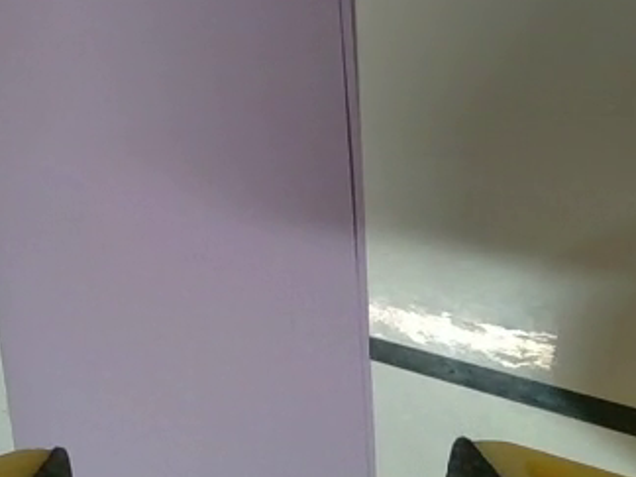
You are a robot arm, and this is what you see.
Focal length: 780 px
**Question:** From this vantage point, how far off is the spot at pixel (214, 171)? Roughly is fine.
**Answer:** approximately 13 cm

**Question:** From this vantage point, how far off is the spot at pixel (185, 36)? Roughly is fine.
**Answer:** approximately 12 cm

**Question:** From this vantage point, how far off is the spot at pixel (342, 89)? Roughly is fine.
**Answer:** approximately 11 cm

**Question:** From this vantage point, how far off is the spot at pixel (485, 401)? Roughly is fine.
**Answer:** approximately 11 cm

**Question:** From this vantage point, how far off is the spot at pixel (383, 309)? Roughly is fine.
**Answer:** approximately 12 cm

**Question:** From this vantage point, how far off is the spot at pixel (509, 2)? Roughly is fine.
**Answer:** approximately 9 cm

